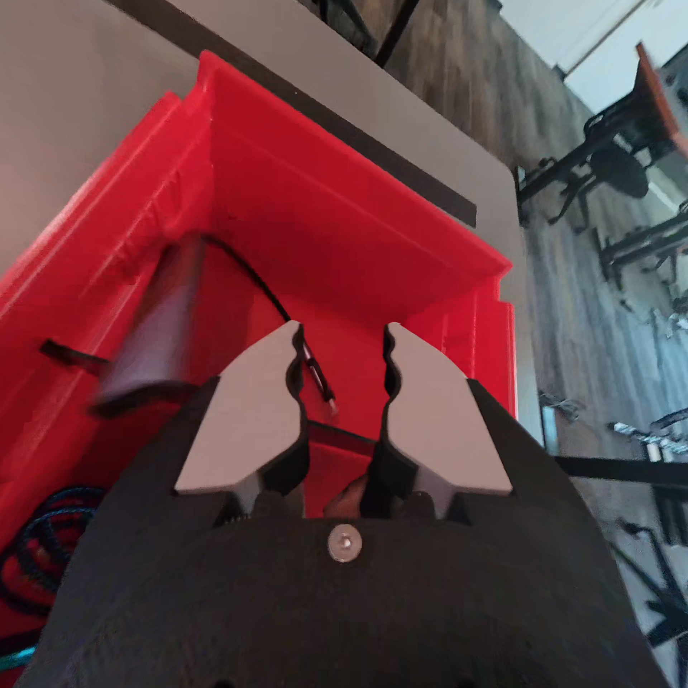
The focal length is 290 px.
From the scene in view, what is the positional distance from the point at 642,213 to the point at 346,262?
15.697 feet

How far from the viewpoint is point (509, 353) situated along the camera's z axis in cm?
17.5

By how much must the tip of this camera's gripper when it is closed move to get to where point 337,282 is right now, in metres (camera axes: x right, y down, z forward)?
(-0.005, -0.043, 0.098)

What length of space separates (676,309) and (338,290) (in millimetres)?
4149

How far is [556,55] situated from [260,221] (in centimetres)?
507.7

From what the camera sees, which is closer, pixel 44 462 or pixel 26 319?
pixel 26 319

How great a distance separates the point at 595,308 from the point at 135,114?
108.17 inches

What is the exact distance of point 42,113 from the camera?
18.8 cm

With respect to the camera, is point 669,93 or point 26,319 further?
point 669,93

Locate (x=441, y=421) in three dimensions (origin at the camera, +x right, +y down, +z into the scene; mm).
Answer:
(26, 21, 78)

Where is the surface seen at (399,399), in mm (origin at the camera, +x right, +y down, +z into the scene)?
(16, 16, 85)

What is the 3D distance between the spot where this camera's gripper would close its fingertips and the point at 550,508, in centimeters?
10.4

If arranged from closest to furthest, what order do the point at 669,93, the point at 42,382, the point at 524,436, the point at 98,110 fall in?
1. the point at 524,436
2. the point at 42,382
3. the point at 98,110
4. the point at 669,93

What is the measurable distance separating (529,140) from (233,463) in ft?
11.09

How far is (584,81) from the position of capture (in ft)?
11.26

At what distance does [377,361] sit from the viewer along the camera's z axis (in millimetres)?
253

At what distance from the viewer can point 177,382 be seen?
0.10 metres

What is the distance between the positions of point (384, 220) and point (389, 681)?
197mm

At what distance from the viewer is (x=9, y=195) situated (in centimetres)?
16.8

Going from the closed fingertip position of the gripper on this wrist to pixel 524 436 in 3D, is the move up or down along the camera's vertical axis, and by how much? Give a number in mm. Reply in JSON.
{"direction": "down", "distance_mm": 32}

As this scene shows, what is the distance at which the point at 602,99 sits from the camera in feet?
11.64

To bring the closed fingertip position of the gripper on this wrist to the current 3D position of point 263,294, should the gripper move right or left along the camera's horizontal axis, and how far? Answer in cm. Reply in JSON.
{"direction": "left", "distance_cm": 6.1}

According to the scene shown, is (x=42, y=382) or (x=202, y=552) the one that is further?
(x=42, y=382)

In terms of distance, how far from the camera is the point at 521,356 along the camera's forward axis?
13.96 inches

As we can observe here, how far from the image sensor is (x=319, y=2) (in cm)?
150.2

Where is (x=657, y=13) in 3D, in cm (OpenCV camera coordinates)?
(312.1, -329.6, 287.5)

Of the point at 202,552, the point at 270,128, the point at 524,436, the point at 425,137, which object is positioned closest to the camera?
the point at 202,552
